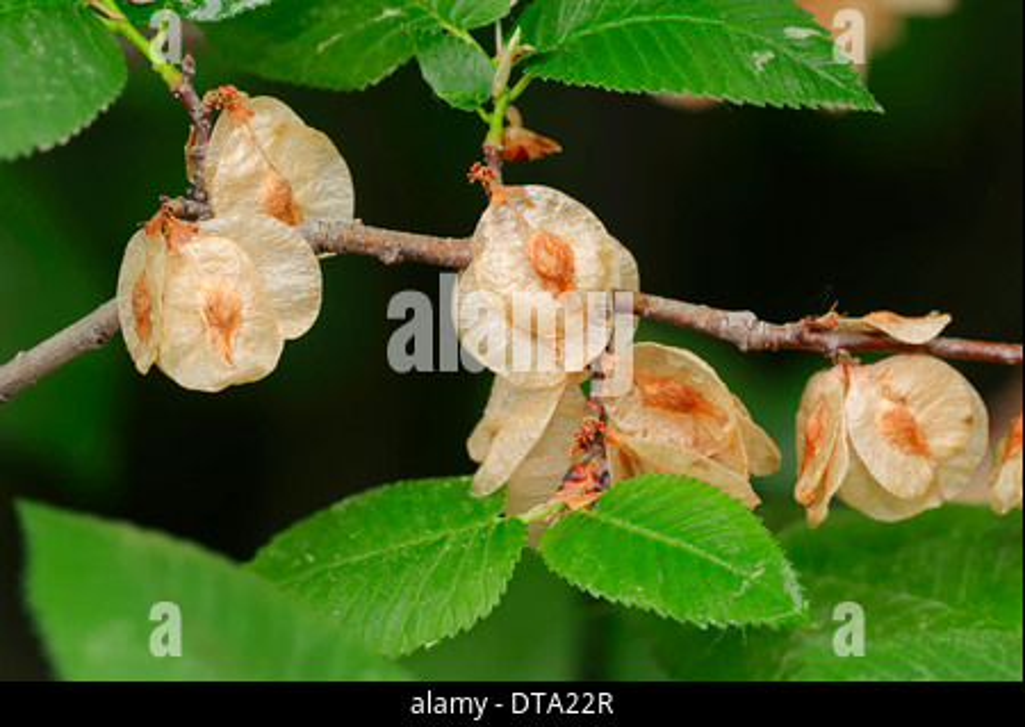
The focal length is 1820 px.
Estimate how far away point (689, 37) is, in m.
0.15
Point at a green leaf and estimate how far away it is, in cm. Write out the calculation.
Pixel: (183, 575)
Edges: (28, 566), (402, 675)
Size in pixels = sqrt((402 - 28)**2 + (675 - 566)**2) = 390 px
True size ~ 2.5 cm
Distance = focal length * true size / size in pixels = 1820 * 2.5 / 390 = 11.7 cm
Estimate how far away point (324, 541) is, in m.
0.16
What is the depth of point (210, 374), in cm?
14.3
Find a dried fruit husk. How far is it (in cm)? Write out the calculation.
Pixel: (540, 288)
Edges: (518, 384), (563, 194)
Size in pixels = sqrt((563 - 518)**2 + (384 - 194)**2) = 195 px
True size ~ 1.6 cm
Distance = focal length * true size / size in pixels = 1820 * 1.6 / 195 = 14.9 cm
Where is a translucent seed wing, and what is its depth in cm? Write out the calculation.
Pixel: (217, 317)
Edges: (206, 238), (224, 386)
Size in pixels = sqrt((224 - 206)**2 + (386 - 238)**2) = 149 px
True size ~ 1.2 cm
Distance = focal length * true size / size in pixels = 1820 * 1.2 / 149 = 14.7 cm
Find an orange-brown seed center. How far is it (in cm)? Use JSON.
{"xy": [222, 317], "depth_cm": 14.4}
